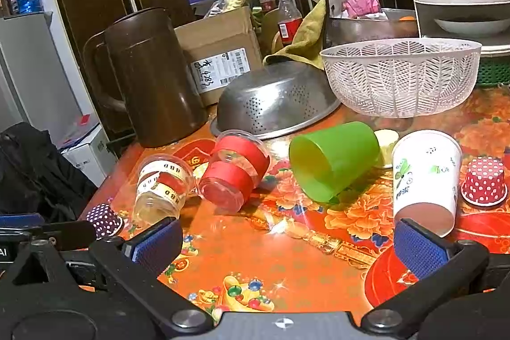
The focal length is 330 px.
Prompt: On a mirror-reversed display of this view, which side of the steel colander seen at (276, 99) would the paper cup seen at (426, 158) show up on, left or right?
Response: Left.

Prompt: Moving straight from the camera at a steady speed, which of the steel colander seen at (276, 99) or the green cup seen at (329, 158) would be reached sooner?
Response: The green cup.

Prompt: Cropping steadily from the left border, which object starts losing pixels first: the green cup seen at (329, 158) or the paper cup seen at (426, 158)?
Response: The green cup.

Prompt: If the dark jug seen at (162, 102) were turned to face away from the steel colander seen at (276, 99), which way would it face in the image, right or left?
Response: Left.

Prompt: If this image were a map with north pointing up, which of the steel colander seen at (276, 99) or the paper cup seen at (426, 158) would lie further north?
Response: The steel colander.

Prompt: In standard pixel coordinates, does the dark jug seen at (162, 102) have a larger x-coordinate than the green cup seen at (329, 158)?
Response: No.

